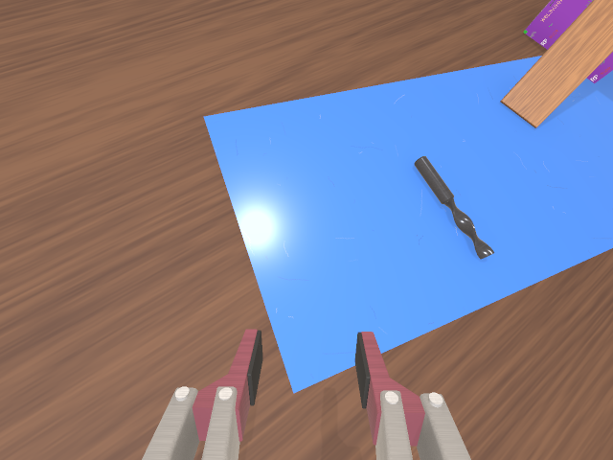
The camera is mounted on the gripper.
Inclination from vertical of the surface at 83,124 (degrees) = 90
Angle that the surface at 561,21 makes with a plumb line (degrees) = 0
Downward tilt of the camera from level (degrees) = 68
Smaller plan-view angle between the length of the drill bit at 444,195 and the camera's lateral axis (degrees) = 61
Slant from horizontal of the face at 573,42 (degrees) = 40
